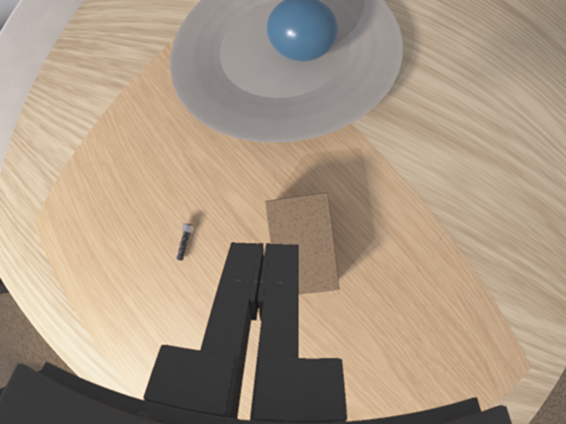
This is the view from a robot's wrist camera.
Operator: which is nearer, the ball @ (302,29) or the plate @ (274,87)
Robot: The closer one is the ball.
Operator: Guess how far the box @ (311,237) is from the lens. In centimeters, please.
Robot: Around 20.7 centimeters.
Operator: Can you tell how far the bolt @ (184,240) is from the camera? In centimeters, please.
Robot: Looks like 24.6 centimeters.
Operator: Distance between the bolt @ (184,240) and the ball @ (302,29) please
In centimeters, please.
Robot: About 21.8 centimeters, straight-line.
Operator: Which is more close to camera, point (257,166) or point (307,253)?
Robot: It looks like point (307,253) is nearer.
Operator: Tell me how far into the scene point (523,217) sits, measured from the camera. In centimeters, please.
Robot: Roughly 21.0 centimeters.
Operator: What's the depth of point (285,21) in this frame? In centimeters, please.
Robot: It's 18.4 centimeters away.
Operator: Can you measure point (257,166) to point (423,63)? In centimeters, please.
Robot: It's about 21.0 centimeters.
